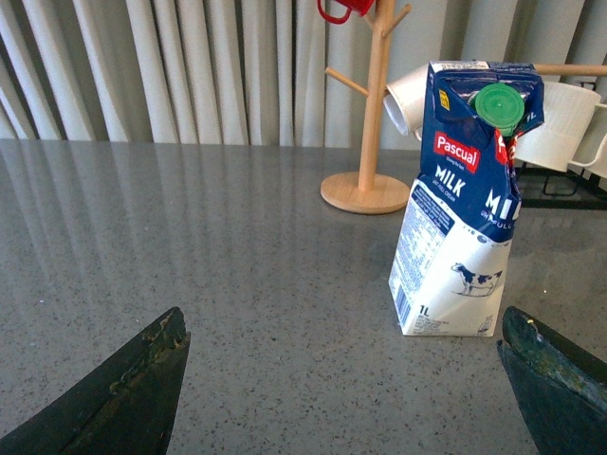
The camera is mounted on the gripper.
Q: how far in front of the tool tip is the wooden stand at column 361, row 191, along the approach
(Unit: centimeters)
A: about 40.4 centimeters
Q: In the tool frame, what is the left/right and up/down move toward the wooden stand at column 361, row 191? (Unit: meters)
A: 0.072 meters to the right and 0.142 meters down
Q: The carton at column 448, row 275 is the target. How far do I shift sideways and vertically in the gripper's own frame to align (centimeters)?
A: 9.1 centimeters to the right and 8.6 centimeters down
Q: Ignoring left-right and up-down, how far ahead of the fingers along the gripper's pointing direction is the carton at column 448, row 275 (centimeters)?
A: about 13.3 centimeters
